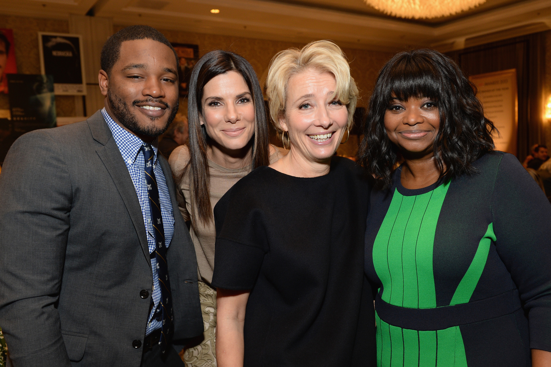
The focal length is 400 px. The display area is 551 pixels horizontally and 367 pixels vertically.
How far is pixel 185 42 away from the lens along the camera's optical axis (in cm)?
750

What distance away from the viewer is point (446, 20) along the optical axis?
848cm

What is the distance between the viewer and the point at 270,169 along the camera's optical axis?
1.50m

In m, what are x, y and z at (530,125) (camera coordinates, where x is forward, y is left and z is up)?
(8.45, -5.44, 1.22)

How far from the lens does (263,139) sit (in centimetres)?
194

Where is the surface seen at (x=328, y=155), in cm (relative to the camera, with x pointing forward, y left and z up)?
(145, -19, 10)

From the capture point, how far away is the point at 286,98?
150 cm

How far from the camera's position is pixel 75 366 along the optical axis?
134 centimetres

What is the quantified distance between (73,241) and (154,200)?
1.10 feet

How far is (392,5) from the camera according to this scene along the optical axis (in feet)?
19.0

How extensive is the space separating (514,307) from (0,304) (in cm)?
163

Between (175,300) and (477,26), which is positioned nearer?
(175,300)

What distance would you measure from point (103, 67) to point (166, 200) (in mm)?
602

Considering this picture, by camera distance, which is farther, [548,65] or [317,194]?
[548,65]

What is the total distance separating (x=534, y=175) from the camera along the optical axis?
4.29 m

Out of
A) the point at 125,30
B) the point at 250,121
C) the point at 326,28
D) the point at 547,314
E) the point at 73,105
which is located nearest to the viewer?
the point at 547,314

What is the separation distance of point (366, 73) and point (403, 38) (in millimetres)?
1185

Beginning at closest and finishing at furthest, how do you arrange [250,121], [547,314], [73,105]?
[547,314], [250,121], [73,105]

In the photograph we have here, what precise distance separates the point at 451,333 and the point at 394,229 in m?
0.39

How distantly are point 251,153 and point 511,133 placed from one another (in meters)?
8.69

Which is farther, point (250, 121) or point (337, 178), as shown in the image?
point (250, 121)

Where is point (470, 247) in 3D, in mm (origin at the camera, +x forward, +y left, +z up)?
(1299, -639, -209)

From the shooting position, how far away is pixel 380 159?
1.60 m
